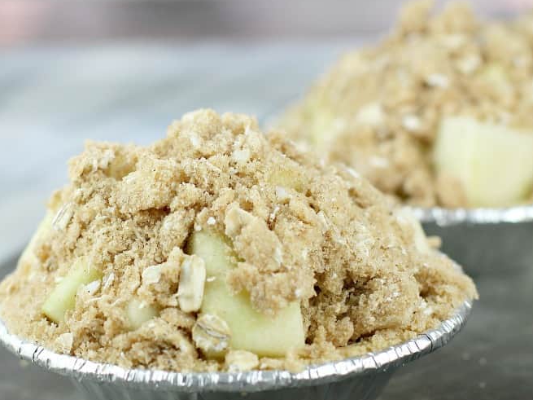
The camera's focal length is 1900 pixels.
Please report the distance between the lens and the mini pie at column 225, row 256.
0.444 meters from the camera.
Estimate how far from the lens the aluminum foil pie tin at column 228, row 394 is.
I'd estimate 0.436 meters.
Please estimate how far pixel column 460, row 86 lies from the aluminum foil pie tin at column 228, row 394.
About 0.189 meters.
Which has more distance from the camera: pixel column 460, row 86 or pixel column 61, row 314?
Pixel column 460, row 86 is deeper.
